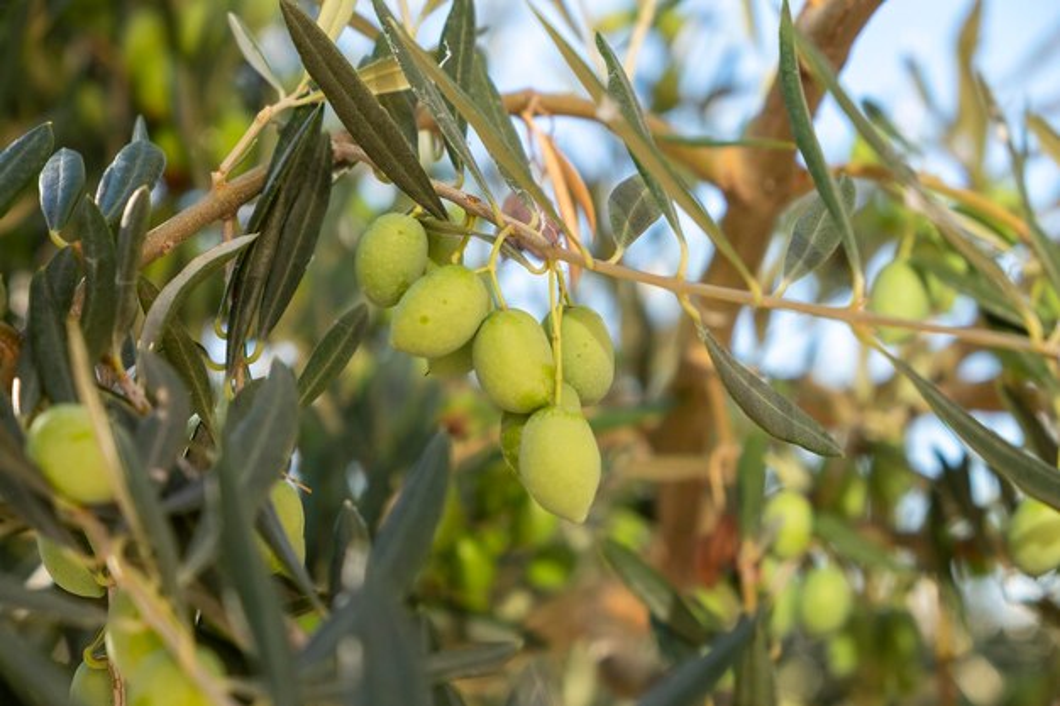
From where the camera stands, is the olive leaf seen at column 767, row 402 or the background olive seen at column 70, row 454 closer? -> the background olive
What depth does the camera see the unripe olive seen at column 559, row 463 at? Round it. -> 0.38 meters
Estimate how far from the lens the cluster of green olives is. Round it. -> 0.39 meters
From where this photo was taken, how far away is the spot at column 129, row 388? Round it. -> 0.36 meters
